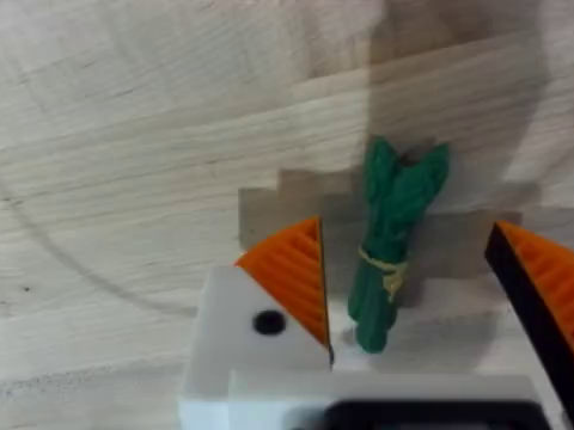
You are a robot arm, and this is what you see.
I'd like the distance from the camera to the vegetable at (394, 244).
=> 0.188 m.
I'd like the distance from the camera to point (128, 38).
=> 0.178 m.
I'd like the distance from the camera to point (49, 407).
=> 0.293 m.
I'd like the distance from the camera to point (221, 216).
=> 0.214 m.
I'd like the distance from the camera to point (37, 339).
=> 0.263 m.
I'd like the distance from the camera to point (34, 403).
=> 0.291 m.
